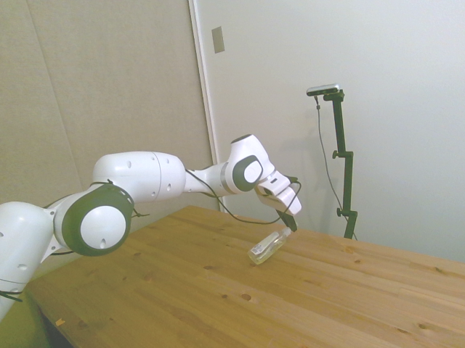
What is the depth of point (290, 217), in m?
0.889
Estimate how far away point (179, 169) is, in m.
0.607
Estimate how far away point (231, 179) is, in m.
0.741
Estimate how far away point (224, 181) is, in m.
0.760
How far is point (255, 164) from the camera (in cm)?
76.2
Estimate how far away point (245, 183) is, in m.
0.739
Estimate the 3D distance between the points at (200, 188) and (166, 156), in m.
0.213
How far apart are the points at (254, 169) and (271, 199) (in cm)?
15.9
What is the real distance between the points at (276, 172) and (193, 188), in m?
0.246
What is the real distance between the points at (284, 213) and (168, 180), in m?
0.422
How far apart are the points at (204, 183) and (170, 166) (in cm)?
22.3
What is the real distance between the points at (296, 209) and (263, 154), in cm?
18.1
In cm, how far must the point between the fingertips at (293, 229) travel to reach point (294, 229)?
1.1
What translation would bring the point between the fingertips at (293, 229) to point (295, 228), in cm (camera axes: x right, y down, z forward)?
0.2, -0.4, -1.0
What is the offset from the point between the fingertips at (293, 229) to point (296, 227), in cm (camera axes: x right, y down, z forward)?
0.7, -0.9, -0.9
